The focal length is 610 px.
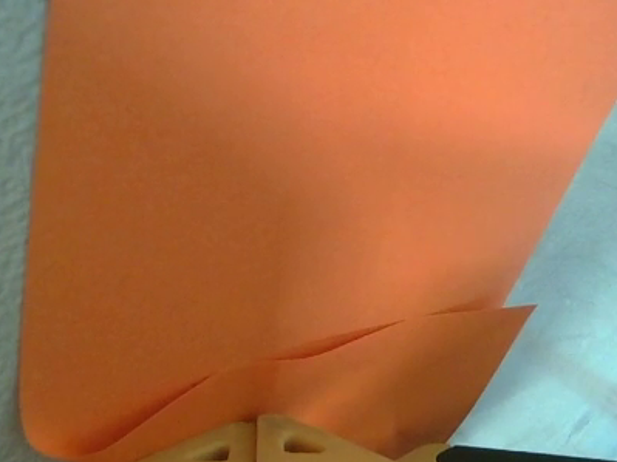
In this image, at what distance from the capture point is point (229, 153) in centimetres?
6.3

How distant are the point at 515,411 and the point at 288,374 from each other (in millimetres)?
130

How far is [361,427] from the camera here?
11.8 cm

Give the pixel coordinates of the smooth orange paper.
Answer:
(345, 121)

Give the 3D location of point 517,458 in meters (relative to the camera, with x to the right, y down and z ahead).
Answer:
(0.041, 0.045, 0.124)

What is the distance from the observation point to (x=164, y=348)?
0.071 m

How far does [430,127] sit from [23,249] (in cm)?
5.6

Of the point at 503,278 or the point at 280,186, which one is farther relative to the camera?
the point at 503,278

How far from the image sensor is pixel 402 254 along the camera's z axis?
0.097 meters

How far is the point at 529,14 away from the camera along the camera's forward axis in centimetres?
8.8

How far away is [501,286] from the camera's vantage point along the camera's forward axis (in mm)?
132

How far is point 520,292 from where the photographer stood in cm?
14.2

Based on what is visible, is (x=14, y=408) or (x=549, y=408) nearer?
(x=14, y=408)

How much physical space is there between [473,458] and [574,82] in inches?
2.93

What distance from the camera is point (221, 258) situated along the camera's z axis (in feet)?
0.229

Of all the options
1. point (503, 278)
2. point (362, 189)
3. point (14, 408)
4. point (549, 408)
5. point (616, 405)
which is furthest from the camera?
point (616, 405)

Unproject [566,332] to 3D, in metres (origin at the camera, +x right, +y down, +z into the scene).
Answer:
(0.076, 0.030, 0.187)
